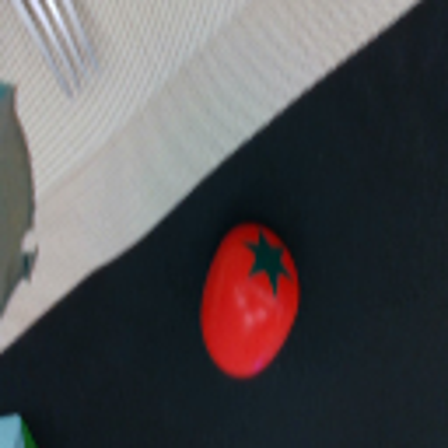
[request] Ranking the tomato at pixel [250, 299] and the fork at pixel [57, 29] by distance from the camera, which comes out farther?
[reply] I'd go with the tomato.
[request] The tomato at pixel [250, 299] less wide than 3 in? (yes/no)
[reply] Yes
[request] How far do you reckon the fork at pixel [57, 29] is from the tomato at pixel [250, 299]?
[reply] Roughly 12.0 cm.
